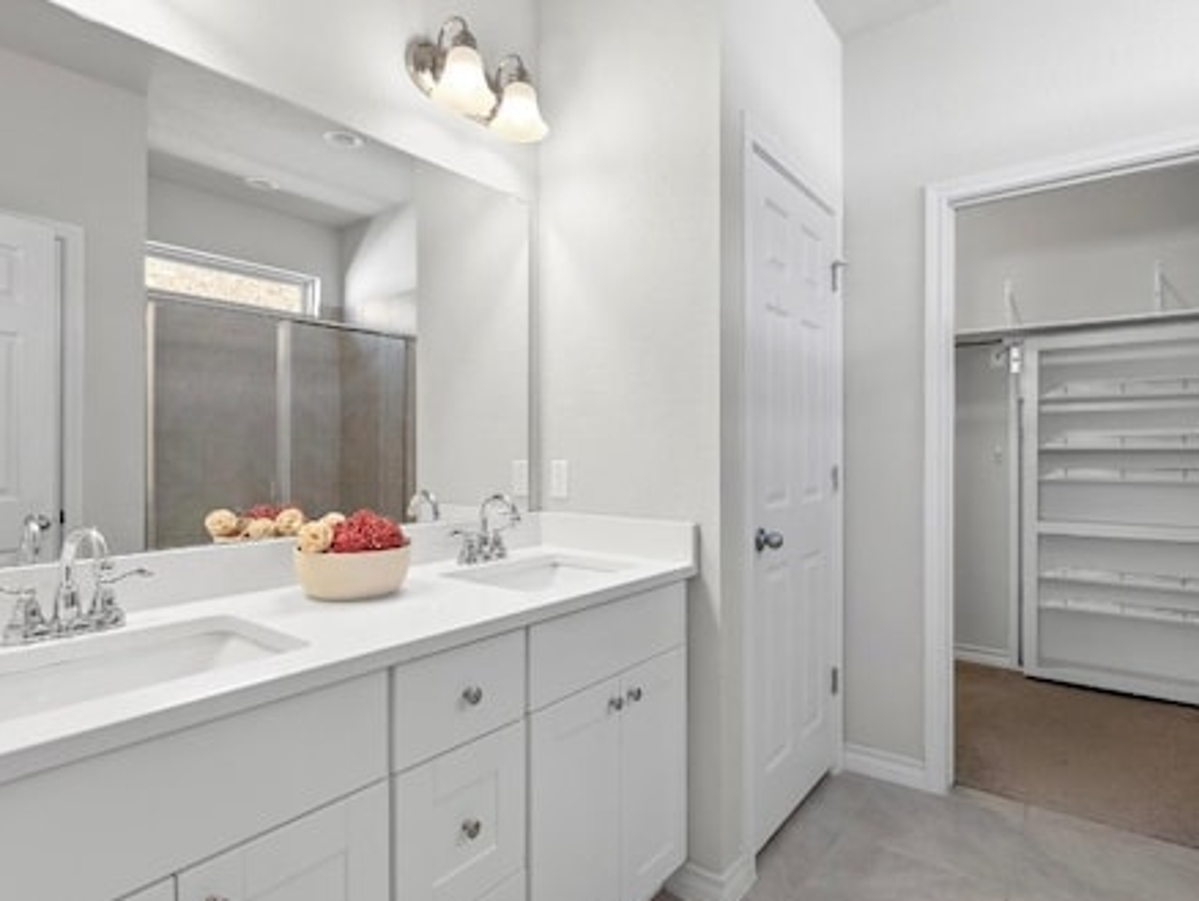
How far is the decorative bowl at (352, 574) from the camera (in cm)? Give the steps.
Endpoints: (295, 572), (409, 567)
Real size: about 23.4 cm
Size in pixels = sqrt((409 - 295)^2 + (572 - 567)^2) = 114 px
Focal length: about 710 px
Distance from the camera = focal length * real size / size in pixels = 710 * 23.4 / 114 = 145.7 cm
